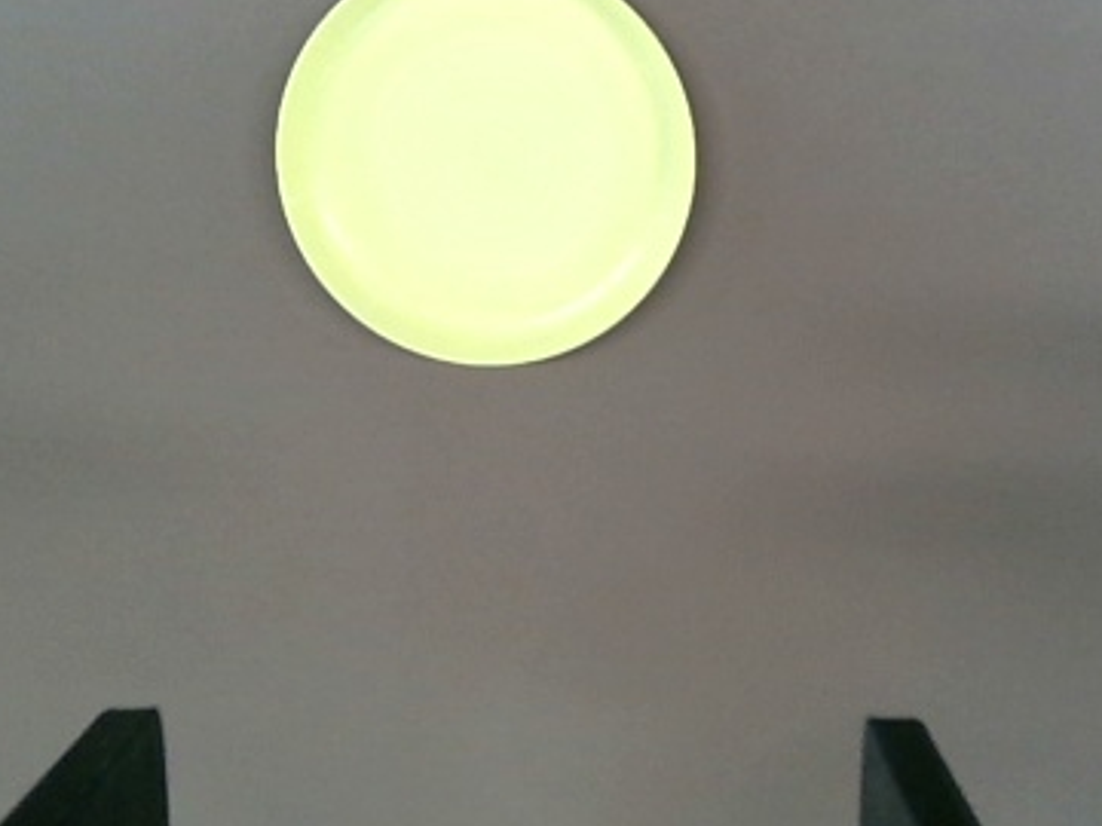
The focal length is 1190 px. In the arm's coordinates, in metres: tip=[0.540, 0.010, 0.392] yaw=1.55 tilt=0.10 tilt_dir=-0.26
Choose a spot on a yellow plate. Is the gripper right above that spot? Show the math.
Yellow plate: pixel (485, 120)
Spot straight below the gripper: (591, 269)
Gap right in the image ≈ -0.046 m
Gap up in the image ≈ 0.067 m
Image right, in the arm's axes = (cos(yaw), sin(yaw)) = (cos(1.55), sin(1.55)) = (0.021, 1.000)
Image up, in the arm's axes = (-sin(yaw), cos(yaw)) = (-1.000, 0.021)
Move = gap right × image right + gap up × image up = -0.046 × (0.021, 1.000) + 0.067 × (-1.000, 0.021) = (-0.068, -0.045) m
New position = tip + move = (0.540, 0.010) + (-0.068, -0.045) = (0.472, -0.035) m
Distance to move = √((-0.068)² + (-0.045)²) = 0.082 m
Lined up (within 0.02 m)? 0.082 ≥ 0.02, so no
